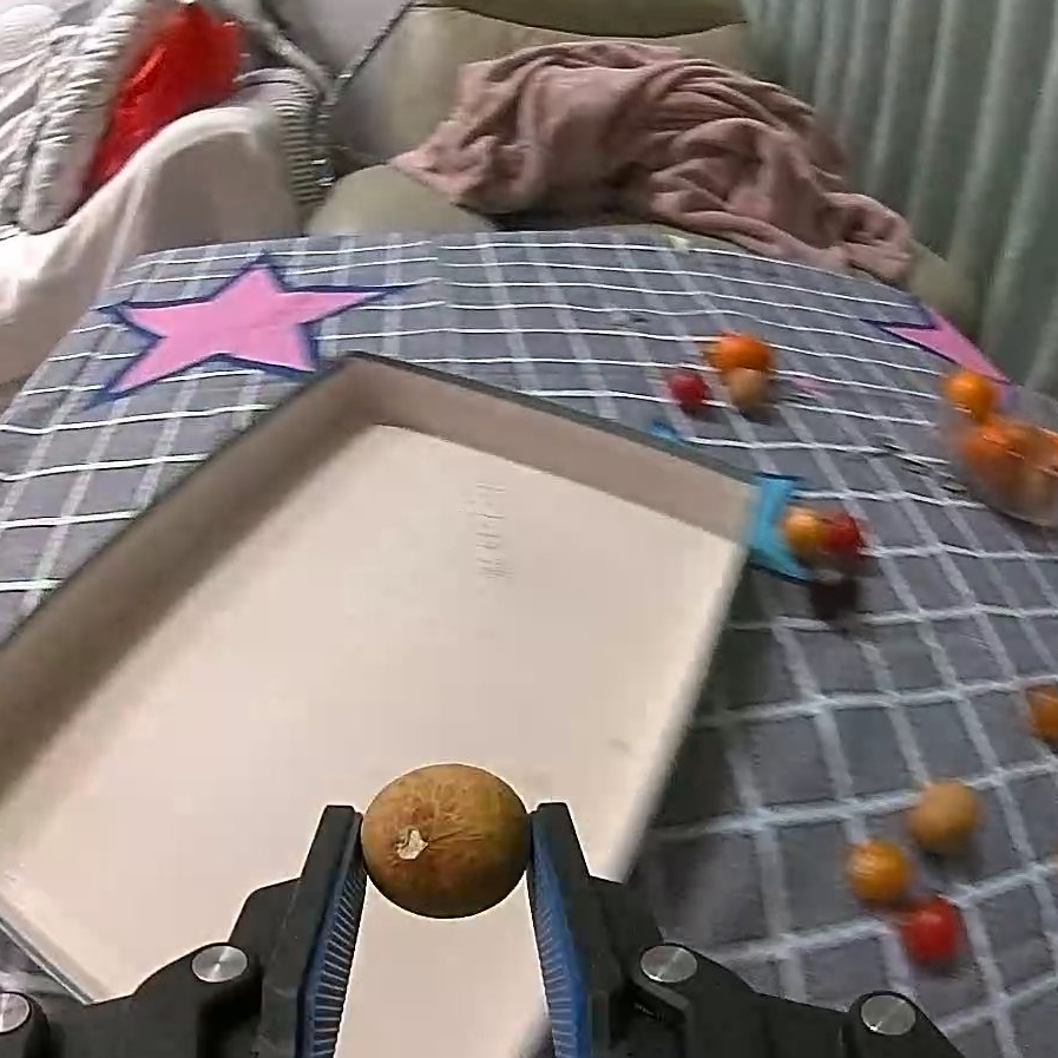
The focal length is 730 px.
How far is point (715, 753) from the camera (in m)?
0.237
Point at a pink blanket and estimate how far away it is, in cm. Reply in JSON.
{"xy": [592, 127], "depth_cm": 77.5}
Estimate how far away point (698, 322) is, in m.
0.464
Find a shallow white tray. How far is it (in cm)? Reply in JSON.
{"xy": [415, 570], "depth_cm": 28.8}
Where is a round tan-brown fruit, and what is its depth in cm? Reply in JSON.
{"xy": [448, 835], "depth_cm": 10.6}
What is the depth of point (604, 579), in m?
0.287
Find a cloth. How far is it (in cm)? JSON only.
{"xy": [815, 735], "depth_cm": 24.0}
